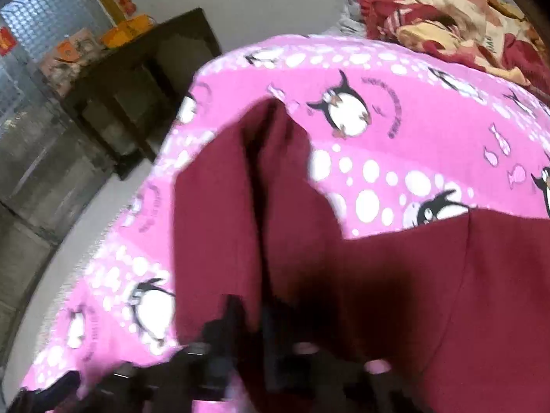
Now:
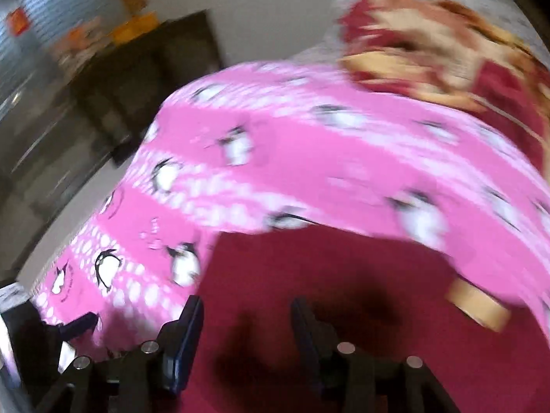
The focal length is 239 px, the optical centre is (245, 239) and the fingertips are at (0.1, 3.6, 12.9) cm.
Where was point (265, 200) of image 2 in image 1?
[411, 183]
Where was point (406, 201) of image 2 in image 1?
[547, 181]
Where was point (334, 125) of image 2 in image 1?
[458, 90]
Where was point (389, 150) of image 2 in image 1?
[517, 124]
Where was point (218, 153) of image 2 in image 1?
[314, 120]
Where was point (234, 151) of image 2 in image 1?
[338, 118]
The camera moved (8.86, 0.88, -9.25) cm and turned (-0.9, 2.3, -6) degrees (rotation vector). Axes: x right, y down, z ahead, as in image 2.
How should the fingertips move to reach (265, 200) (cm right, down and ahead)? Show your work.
In image 1: (411, 183)
Lens distortion: too large to triangulate
Depth ≈ 22.5 cm
Right of the camera = (x − centre x) × depth ÷ focal length = (265 − 245) × 22.5 ÷ 239 = 1.9 cm
Down from the camera = (y − centre y) × depth ÷ focal length = (200 − 239) × 22.5 ÷ 239 = -3.7 cm
From the fingertips = (right, down, depth) − fingertips = (1.9, -3.7, 22.5) − (0.1, 3.6, 12.9) = (1.8, -7.3, 9.6) cm
If I closed now, would that point be between the fingertips? no
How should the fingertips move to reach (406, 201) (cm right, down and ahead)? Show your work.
In image 1: (547, 181)
Lens distortion: too large to triangulate
Depth ≈ 15.6 cm
Right of the camera ≈ 12.6 cm
Down from the camera ≈ -3.0 cm
From the fingertips = (right, down, depth) − fingertips = (12.6, -3.0, 15.6) − (0.1, 3.6, 12.9) = (12.5, -6.6, 2.7) cm
If I closed now, would that point be between the fingertips? no
